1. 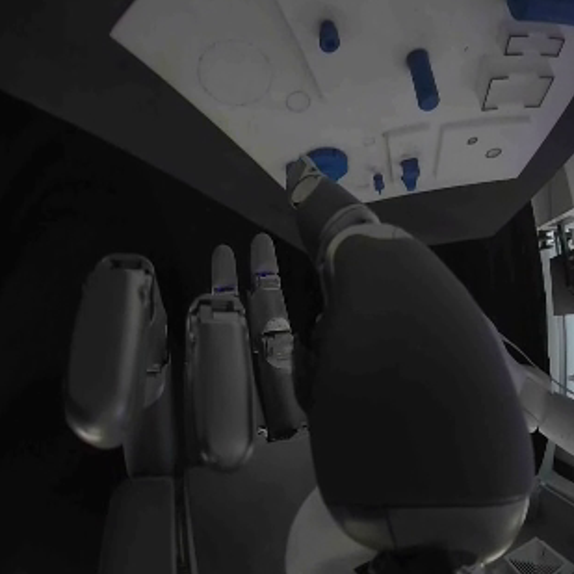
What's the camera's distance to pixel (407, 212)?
45.6 cm
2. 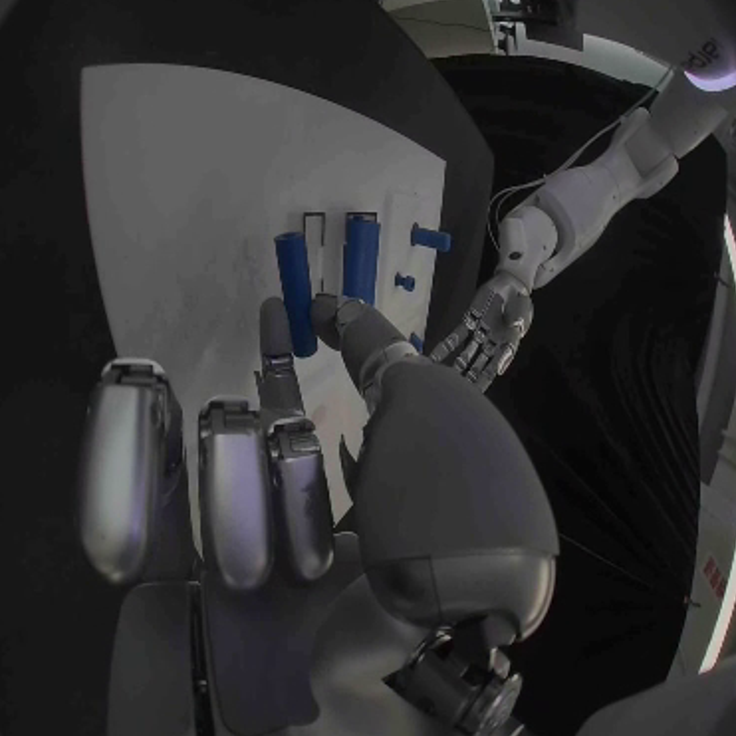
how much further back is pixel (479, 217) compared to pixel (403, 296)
23.4 cm
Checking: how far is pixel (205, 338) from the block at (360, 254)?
11.8 cm
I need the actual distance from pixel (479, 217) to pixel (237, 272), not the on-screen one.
58.1 cm
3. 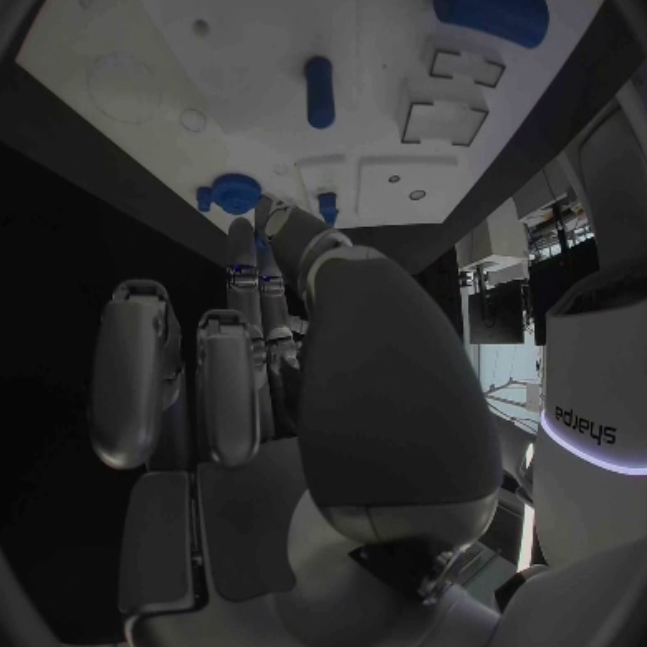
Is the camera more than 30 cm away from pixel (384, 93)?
no
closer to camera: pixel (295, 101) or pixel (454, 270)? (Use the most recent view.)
pixel (295, 101)
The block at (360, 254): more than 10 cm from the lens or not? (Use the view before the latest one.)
yes
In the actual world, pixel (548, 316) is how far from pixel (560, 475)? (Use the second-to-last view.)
45.2 cm
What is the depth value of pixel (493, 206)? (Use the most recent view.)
29.2 cm
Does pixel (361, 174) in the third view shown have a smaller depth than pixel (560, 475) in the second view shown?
yes
